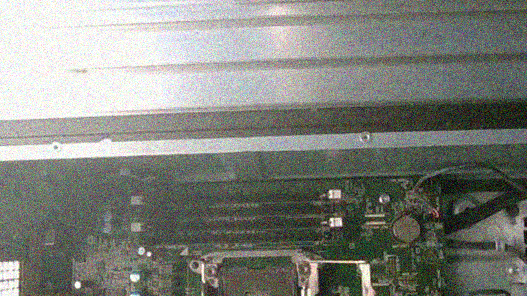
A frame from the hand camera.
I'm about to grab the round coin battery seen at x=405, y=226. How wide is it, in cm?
2.0 cm.
